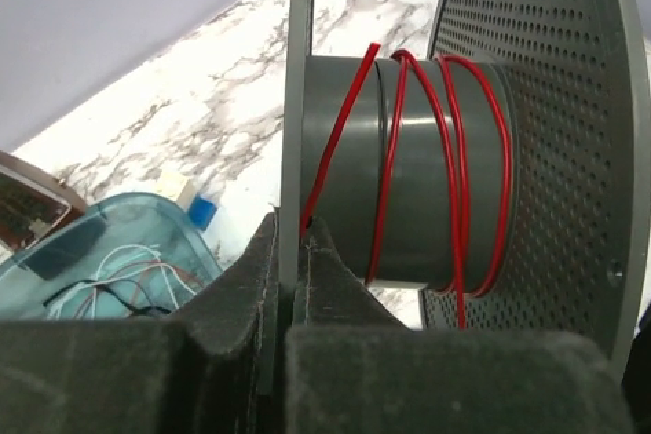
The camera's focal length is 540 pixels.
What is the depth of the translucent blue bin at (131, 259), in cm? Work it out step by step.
True size ≈ 21.6 cm
Edge pixels: (9, 260), (210, 252)
Size in the image = √((210 - 9)² + (260 - 252)²) = 201 px
Distance = focal length · true size / size in the image = 540 · 21.6 / 201 = 58.0 cm
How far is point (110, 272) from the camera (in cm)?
63.0
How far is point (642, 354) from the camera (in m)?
0.154
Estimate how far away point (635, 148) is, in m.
0.102
